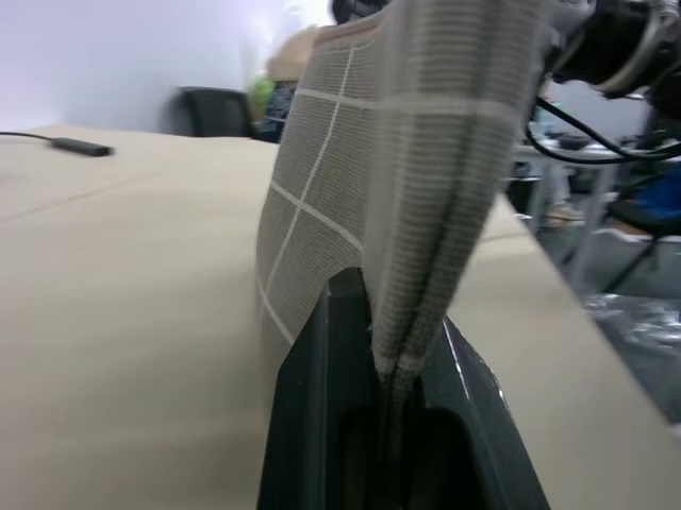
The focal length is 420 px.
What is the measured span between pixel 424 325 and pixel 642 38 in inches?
12.44

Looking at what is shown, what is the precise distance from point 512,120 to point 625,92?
0.298 meters

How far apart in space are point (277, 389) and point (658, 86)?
1.141 ft

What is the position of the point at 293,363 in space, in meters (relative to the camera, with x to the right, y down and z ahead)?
(-0.007, 0.016, 0.063)

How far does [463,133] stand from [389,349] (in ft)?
0.118

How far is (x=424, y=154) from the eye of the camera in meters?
0.067

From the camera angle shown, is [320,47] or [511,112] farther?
[320,47]

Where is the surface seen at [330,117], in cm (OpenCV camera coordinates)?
(-0.3, -4.6, 13.8)

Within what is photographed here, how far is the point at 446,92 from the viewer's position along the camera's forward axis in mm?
66

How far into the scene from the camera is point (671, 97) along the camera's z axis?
0.941ft

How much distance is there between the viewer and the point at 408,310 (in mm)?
61

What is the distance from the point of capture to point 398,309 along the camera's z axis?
0.061 m

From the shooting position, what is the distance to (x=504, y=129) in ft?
0.218

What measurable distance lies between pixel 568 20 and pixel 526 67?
0.252m

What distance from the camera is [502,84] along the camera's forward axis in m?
0.066

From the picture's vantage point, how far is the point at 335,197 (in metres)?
0.121

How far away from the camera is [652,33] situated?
26.6 cm

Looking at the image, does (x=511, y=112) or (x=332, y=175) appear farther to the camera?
(x=332, y=175)

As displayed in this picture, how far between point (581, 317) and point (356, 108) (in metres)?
0.188

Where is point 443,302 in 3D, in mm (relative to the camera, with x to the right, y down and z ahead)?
(15, 7, 61)
